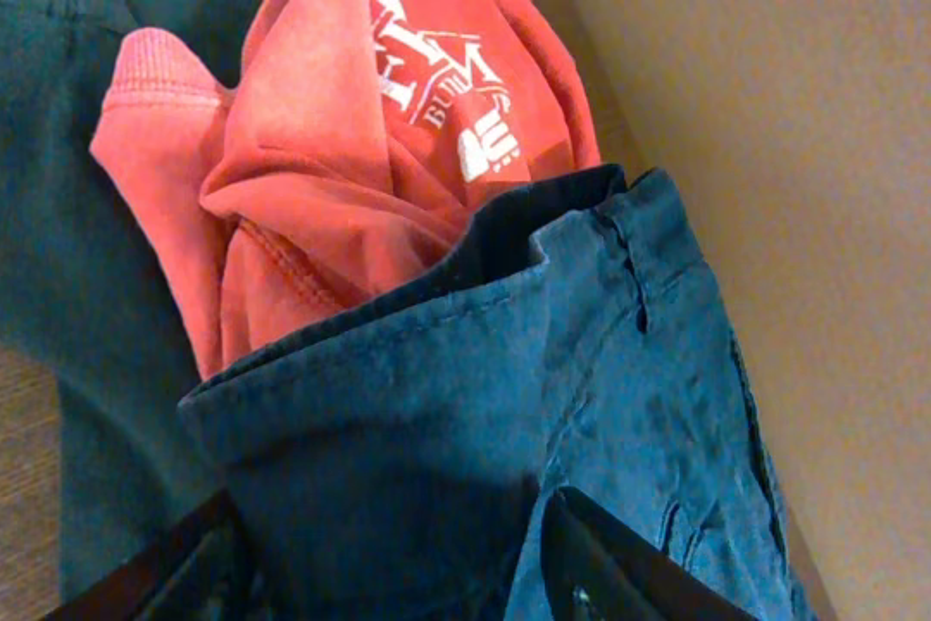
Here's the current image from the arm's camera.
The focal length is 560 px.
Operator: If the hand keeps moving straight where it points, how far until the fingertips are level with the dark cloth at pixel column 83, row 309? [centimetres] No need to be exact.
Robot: 6 cm.
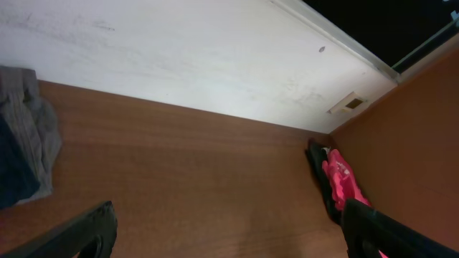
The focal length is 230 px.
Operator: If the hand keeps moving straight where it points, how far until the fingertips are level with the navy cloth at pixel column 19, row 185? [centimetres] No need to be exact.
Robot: 18 cm.
